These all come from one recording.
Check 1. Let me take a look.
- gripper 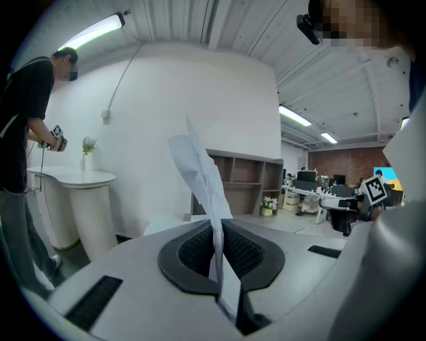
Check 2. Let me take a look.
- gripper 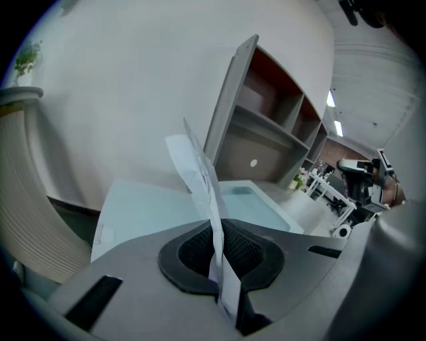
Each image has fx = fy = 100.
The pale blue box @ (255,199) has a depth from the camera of 41 cm.
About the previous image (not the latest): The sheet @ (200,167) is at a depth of 11 cm.
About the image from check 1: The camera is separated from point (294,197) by 273 cm.
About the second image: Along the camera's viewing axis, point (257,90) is 37 cm out.
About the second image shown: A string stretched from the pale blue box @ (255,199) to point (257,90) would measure 49 cm.
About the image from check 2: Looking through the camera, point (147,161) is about 38 cm away.
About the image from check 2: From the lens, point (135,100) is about 26 cm away.
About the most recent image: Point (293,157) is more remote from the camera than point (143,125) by 30 cm.
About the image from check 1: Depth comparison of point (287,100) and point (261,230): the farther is point (287,100).
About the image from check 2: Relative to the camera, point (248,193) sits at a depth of 43 cm.
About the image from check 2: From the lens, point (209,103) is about 35 cm away.
